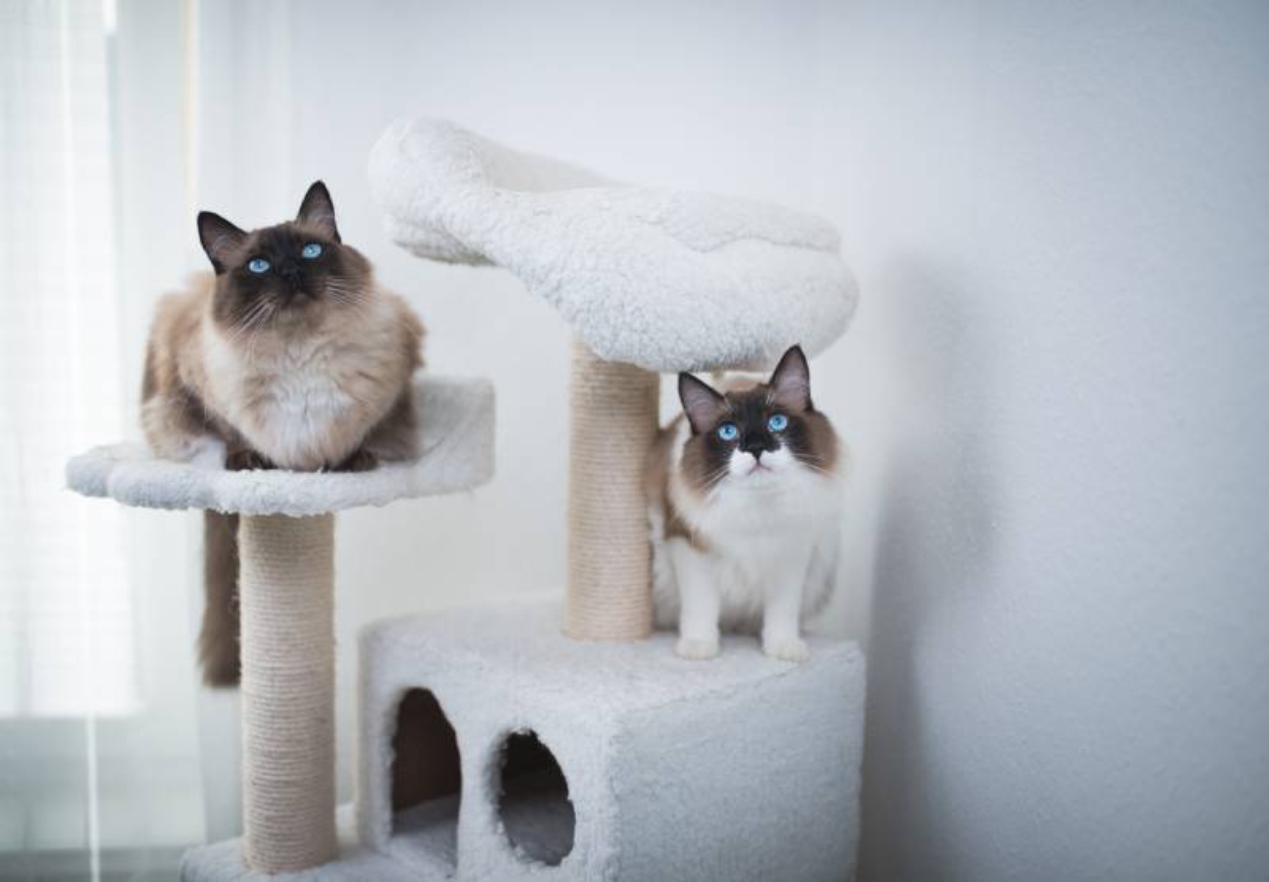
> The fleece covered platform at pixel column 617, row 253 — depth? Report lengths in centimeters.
102.0 cm
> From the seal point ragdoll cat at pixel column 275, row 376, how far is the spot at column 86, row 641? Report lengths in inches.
16.3 in
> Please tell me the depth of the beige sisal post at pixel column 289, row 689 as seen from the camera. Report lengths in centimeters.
118.0 cm
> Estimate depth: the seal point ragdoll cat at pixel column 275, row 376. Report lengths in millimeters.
1092 mm
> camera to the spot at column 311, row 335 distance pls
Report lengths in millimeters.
1090 mm
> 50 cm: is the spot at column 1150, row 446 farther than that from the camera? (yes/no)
yes
